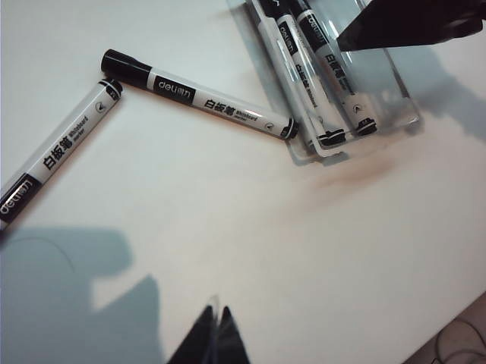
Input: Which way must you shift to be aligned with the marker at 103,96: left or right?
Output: Left.
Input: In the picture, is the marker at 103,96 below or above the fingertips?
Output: Above.
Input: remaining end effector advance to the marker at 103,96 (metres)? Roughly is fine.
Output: Approximately 0.16 metres.
